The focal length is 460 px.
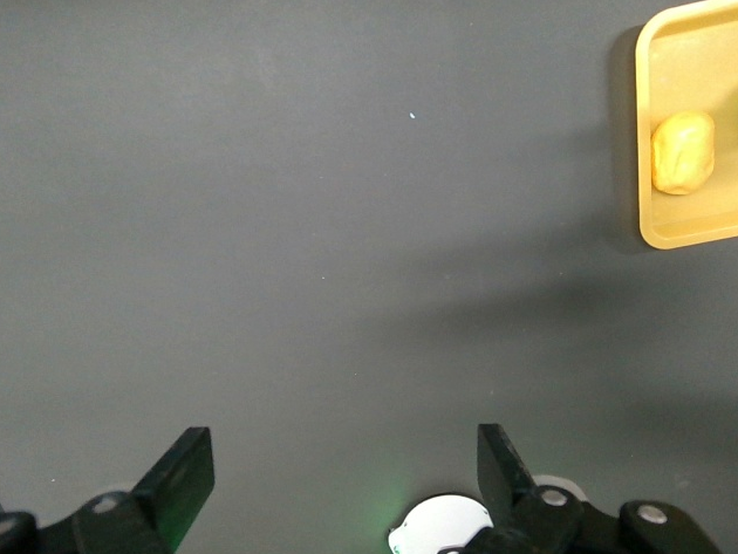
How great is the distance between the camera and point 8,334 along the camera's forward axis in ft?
1.992

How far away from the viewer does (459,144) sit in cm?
53.6

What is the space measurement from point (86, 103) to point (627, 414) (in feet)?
2.649

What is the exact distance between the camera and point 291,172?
0.547 metres

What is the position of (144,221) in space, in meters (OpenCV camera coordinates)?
(-0.278, -0.068, 0.565)

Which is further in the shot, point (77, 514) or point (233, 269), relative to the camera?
point (233, 269)

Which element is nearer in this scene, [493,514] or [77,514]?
[77,514]

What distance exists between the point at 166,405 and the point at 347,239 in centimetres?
35.0

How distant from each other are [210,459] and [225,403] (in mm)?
521

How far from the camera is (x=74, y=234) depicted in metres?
0.569

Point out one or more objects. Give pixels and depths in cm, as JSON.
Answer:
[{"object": "potato", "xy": [682, 150], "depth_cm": 49.7}, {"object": "tray", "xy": [699, 226], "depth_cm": 55.4}]

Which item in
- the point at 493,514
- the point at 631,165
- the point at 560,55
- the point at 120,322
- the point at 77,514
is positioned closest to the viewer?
the point at 77,514

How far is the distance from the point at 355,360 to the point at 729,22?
0.582m

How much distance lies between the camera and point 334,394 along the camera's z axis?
2.064ft

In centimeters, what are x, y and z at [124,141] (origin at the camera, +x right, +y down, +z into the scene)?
(-28.8, -16.0, 53.8)

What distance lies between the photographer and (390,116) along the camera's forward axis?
1.733 feet

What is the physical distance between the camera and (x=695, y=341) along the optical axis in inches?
23.77

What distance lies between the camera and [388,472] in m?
0.664
